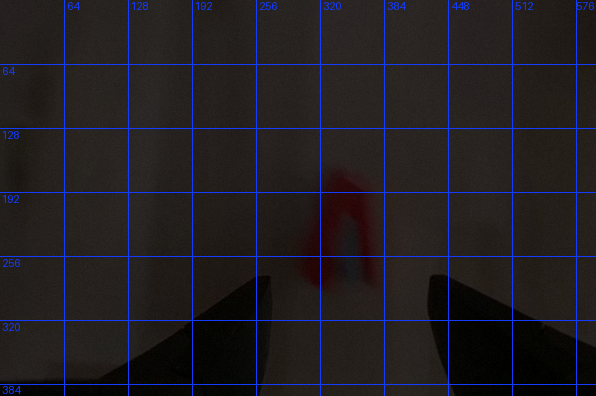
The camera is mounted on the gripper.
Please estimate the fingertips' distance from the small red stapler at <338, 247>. 0.032 m
